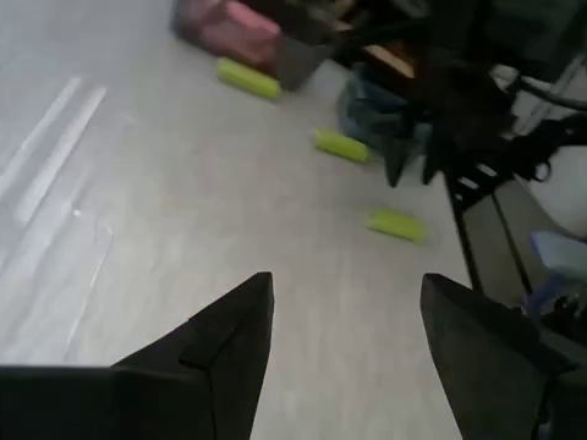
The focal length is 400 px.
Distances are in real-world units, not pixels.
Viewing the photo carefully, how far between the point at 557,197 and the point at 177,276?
3.178m

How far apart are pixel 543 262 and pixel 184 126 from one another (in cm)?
74.0

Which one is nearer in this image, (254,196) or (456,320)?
(456,320)

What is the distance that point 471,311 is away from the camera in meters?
0.077

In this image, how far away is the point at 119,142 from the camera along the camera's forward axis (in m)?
0.340

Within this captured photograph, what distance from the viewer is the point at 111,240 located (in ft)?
0.946

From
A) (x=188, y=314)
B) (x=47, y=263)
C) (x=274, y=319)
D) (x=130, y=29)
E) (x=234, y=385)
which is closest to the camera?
(x=234, y=385)

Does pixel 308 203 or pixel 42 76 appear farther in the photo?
pixel 308 203

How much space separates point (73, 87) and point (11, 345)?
22.8cm

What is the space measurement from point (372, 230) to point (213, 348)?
39.9 cm

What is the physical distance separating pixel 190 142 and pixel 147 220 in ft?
0.343

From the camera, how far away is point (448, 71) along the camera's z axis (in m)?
0.368

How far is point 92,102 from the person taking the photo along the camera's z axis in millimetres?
349

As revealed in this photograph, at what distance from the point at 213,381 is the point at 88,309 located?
22.9 cm

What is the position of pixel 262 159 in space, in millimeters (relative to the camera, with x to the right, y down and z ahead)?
(-33, -64, 422)

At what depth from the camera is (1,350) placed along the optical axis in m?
0.220

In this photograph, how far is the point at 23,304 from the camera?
238 mm

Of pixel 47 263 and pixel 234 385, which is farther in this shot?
pixel 47 263

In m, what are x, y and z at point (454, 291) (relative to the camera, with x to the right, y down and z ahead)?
(0.036, 0.016, 0.088)

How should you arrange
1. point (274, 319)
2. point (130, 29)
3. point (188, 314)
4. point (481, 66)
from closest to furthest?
point (188, 314), point (274, 319), point (481, 66), point (130, 29)

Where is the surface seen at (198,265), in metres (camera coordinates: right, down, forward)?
(-0.075, 0.036, 0.313)

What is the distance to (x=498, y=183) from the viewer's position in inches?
31.40

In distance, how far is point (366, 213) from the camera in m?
0.462
